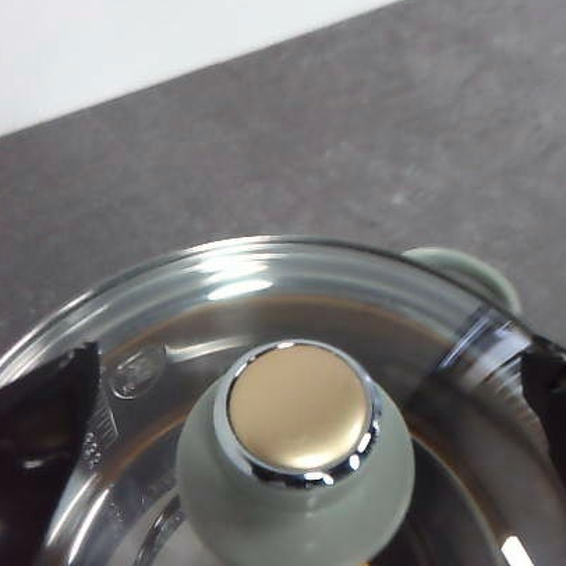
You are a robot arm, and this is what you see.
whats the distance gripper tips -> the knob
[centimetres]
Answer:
5.3
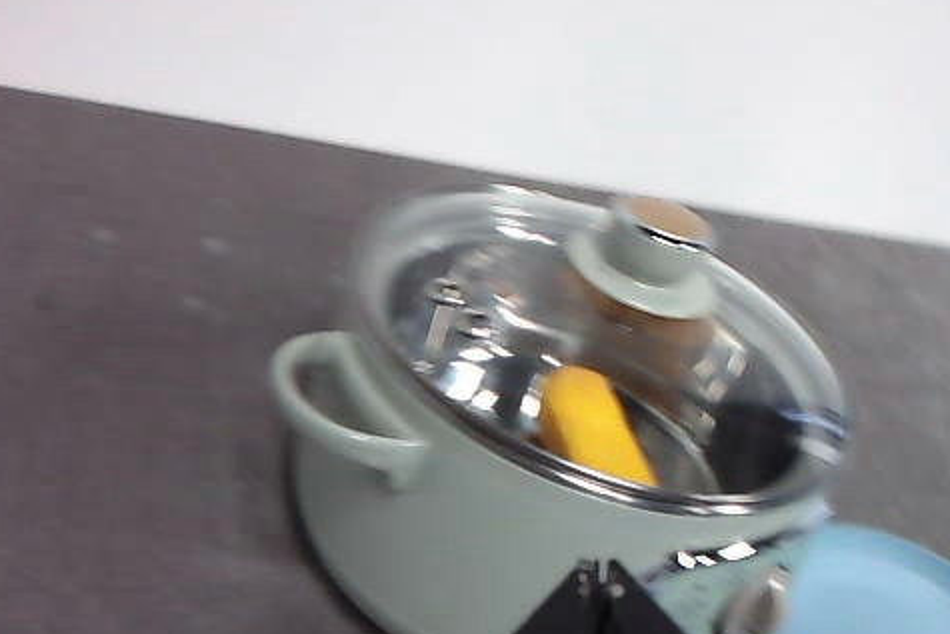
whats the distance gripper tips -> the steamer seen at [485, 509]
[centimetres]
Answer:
20.4
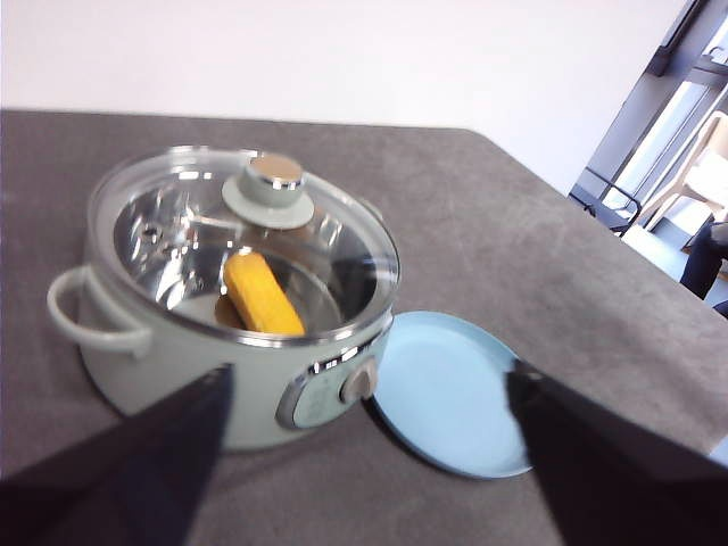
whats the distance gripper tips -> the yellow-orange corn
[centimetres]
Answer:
33.0
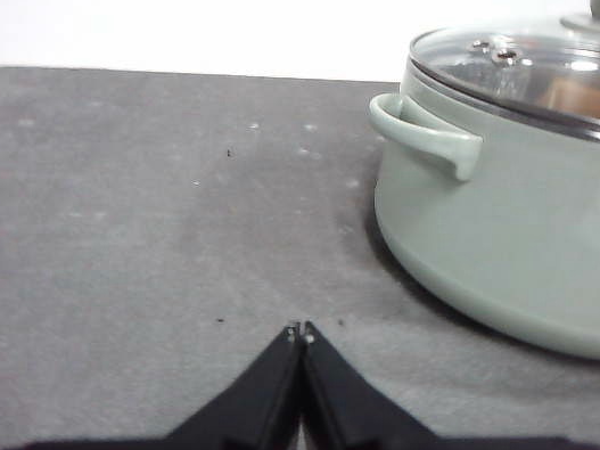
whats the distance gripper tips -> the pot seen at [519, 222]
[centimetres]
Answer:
17.1
